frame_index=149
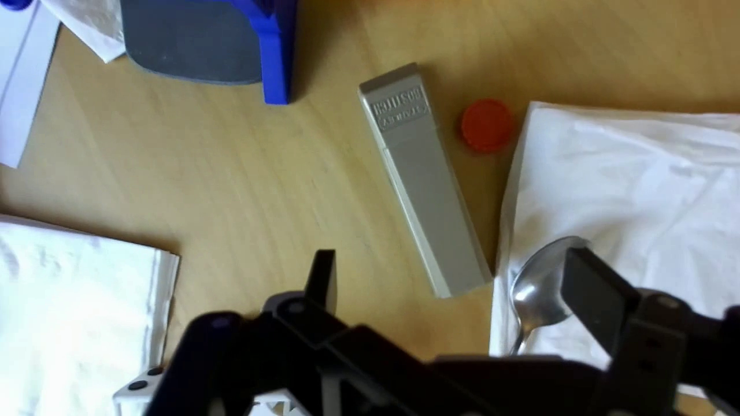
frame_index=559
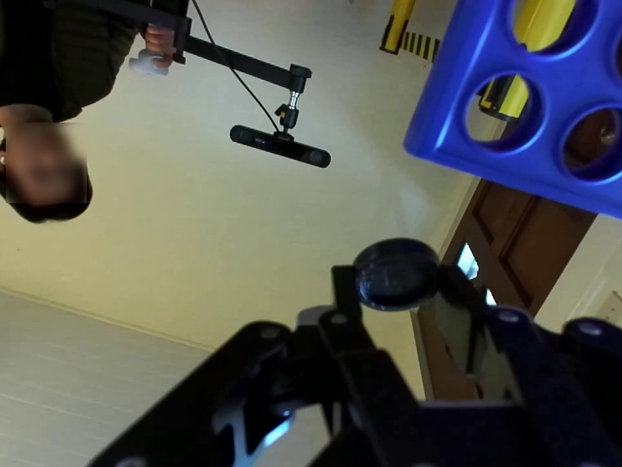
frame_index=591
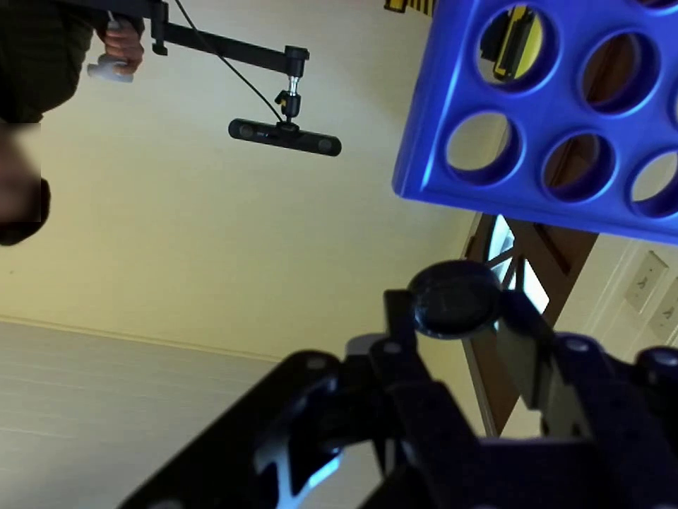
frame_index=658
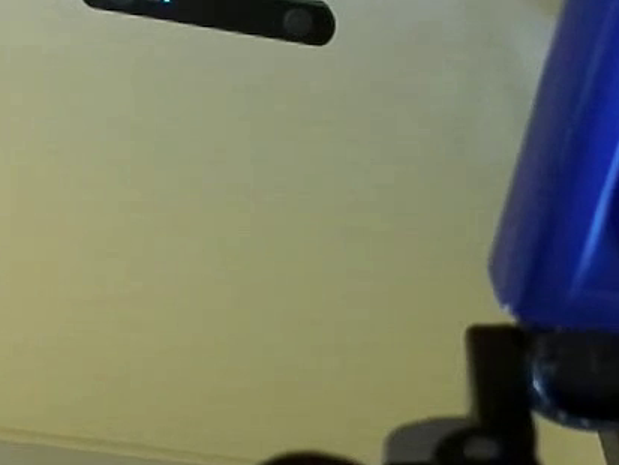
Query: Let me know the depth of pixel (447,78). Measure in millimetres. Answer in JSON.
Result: {"result_mm": 1948}
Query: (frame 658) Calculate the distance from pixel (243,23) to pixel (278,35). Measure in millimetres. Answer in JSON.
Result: {"result_mm": 24}
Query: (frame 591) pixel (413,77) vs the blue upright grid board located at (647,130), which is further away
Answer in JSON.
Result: {"result": "pixel (413,77)"}
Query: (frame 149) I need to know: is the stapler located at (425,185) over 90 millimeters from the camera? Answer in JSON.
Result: {"result": true}
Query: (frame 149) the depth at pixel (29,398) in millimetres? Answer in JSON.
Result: {"result_mm": 297}
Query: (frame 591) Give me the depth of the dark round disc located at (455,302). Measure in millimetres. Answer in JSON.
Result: {"result_mm": 164}
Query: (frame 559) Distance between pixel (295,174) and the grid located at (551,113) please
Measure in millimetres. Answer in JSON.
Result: {"result_mm": 1803}
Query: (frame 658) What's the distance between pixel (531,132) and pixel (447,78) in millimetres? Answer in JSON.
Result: {"result_mm": 1832}
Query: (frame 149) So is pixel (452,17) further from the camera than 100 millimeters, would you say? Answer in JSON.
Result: {"result": true}
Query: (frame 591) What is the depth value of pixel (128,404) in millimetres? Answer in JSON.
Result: {"result_mm": 2078}
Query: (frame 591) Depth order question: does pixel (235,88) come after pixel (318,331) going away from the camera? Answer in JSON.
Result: {"result": false}
